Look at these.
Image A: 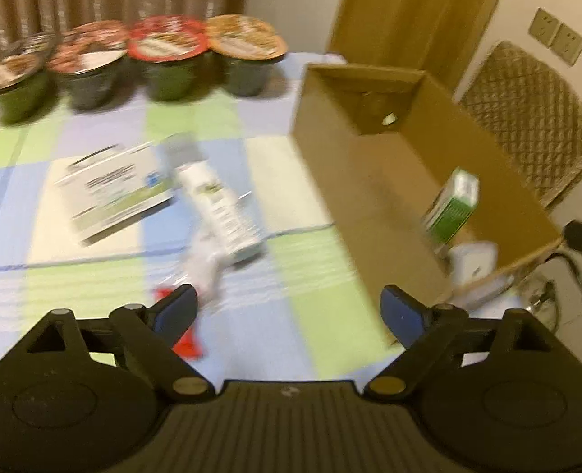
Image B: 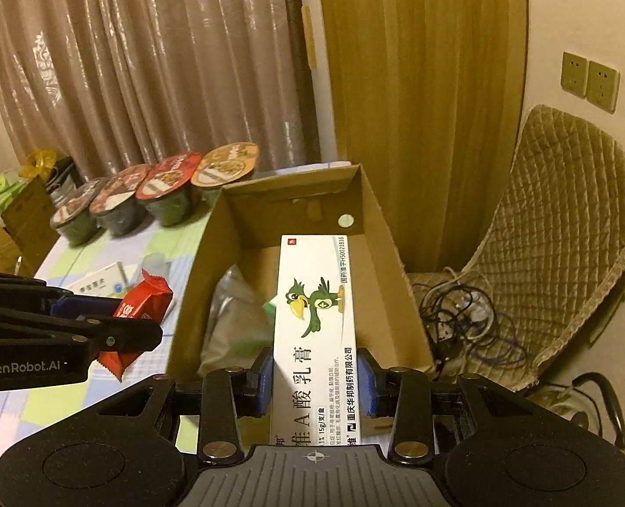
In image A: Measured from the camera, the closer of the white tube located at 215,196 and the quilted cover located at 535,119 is the white tube.
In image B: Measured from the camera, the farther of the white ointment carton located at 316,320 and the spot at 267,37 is the spot at 267,37.
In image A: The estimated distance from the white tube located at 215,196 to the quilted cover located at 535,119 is 79 cm.
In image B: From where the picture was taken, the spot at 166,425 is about 7 cm away.
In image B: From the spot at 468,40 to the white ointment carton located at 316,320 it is 77 cm.
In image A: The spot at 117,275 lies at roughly 32 cm from the camera.
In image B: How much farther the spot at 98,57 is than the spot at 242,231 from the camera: 57 cm.
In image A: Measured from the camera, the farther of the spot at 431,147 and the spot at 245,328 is the spot at 431,147.
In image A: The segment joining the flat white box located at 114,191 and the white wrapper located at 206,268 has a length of 14 cm.
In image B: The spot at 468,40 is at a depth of 58 cm.
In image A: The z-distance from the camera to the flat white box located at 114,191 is 33 cm.
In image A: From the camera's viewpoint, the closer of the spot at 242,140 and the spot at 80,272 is the spot at 80,272.
